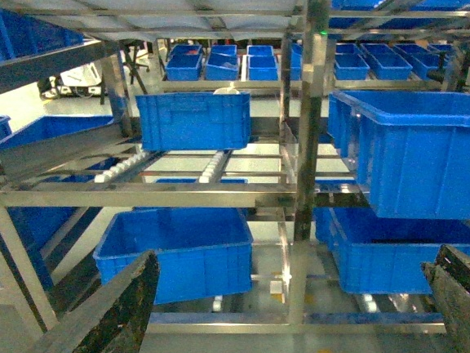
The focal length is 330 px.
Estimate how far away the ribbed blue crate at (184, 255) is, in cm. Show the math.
True size ≈ 40.7 cm
Edge pixels: (95, 257), (250, 254)
Size in pixels = √((250 − 95)² + (257 − 254)²) = 155 px
Distance from the camera = focal length × true size / size in pixels = 330 × 40.7 / 155 = 86.7 cm
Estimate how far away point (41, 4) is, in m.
0.70
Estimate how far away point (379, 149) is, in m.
0.53
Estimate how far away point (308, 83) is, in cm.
57.7
